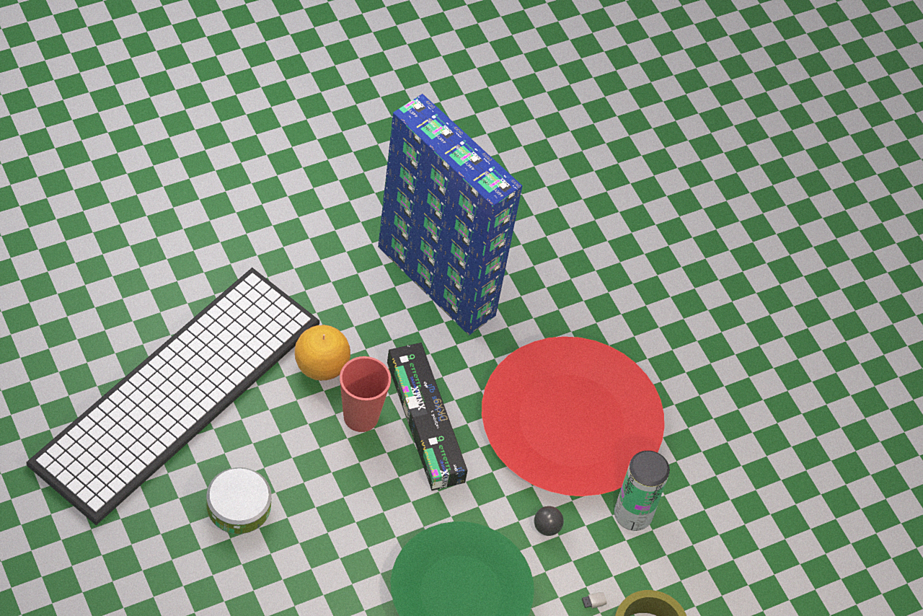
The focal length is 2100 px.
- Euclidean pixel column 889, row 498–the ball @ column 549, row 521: 0.49m
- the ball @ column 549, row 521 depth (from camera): 2.78m
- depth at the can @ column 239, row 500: 2.75m
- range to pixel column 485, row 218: 2.74m
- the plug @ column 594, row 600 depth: 2.75m
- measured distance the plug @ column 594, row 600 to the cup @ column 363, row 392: 0.43m
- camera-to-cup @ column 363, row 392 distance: 2.87m
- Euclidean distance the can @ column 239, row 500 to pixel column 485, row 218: 0.49m
